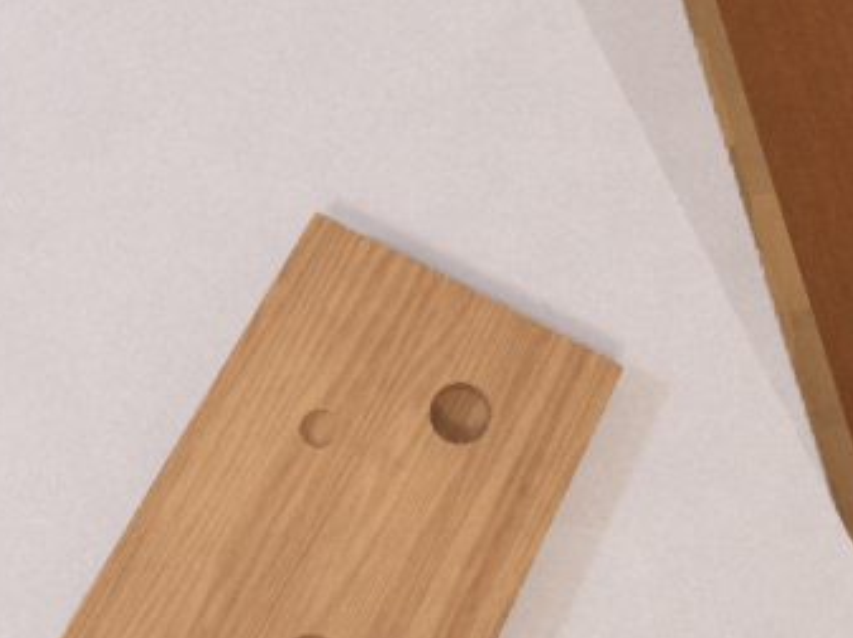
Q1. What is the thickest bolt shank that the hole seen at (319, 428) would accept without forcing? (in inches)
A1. 0.5 inches

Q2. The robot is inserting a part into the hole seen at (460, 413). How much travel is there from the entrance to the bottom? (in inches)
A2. 0.6 inches

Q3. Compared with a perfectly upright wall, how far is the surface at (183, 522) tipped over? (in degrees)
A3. 90 degrees

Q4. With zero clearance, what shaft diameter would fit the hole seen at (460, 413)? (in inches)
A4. 0.9 inches

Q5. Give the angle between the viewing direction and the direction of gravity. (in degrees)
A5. 15 degrees

